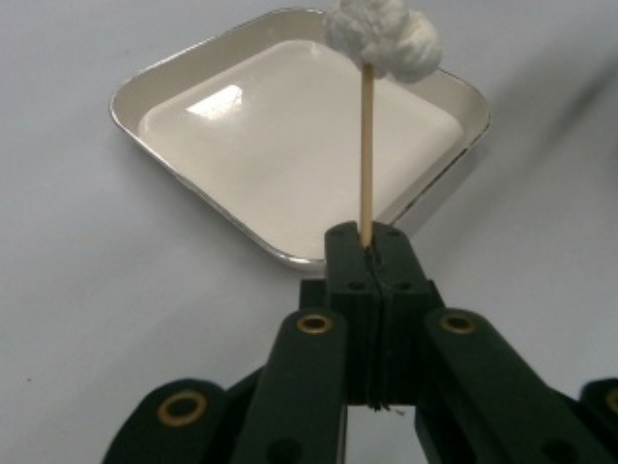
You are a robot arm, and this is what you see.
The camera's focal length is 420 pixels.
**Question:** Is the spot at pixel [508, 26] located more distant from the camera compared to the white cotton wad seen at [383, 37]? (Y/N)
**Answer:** Y.

